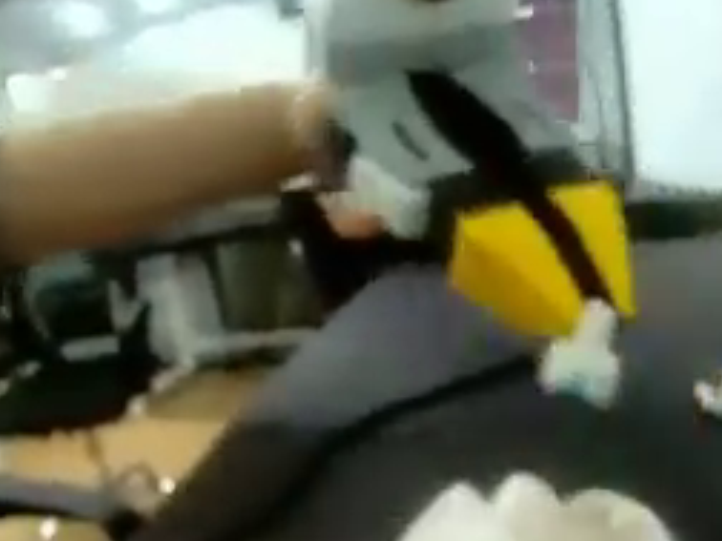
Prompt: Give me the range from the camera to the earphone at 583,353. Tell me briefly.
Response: The estimated depth of the earphone at 583,353 from the camera is 15.5 centimetres.

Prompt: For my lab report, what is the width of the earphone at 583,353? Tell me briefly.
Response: The real-world width of the earphone at 583,353 is close to 1.8 centimetres.

